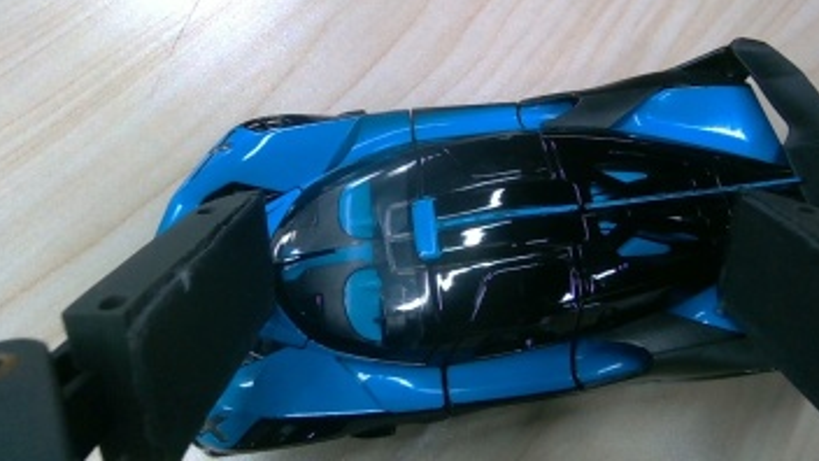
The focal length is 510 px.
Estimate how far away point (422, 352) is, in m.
0.09
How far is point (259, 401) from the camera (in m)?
0.09
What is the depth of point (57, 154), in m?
0.13
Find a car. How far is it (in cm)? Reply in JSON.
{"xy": [499, 233], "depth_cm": 9.2}
